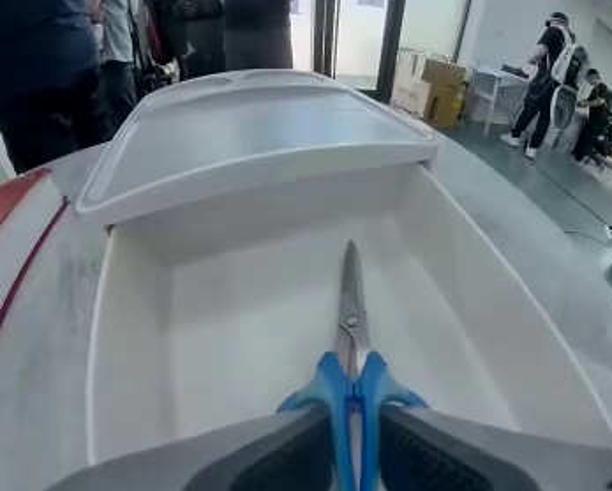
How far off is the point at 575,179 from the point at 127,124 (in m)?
3.56

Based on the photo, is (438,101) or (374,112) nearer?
(374,112)

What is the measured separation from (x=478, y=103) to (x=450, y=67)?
2.285 feet

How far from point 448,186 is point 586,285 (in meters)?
0.17

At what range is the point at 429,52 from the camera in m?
2.69

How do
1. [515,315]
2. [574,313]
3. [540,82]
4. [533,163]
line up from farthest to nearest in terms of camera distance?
1. [533,163]
2. [540,82]
3. [574,313]
4. [515,315]

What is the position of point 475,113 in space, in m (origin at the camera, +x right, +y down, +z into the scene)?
(1.885, -1.602, 2.619)

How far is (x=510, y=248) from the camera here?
7.64 inches

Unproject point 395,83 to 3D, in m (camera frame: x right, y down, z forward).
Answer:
(0.971, -1.909, 2.812)

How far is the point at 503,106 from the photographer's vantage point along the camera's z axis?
2449 mm

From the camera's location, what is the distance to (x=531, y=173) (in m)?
1.93

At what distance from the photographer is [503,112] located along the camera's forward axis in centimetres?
249.9

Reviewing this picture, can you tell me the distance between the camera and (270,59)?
1267 millimetres

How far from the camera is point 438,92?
2282mm

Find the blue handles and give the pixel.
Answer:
[353,421]

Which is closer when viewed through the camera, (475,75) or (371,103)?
(371,103)

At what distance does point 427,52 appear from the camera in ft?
8.82

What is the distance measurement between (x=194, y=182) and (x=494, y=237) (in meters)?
0.23

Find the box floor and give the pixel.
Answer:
[231,308]
